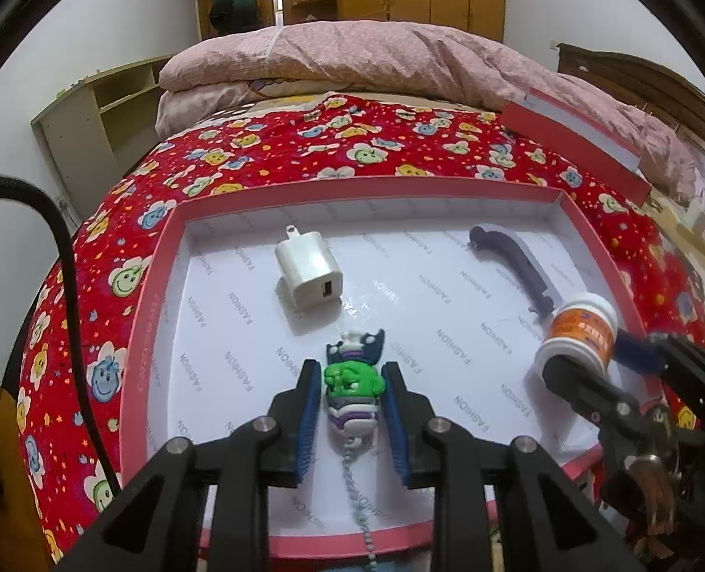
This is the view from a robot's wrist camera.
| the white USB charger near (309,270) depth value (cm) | 13 |
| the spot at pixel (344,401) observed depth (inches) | 4 |
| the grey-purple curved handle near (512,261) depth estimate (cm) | 17 |
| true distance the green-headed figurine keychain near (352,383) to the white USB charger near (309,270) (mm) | 56 |
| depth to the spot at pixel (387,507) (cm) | 10 |
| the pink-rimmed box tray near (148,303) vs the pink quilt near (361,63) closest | pink-rimmed box tray |
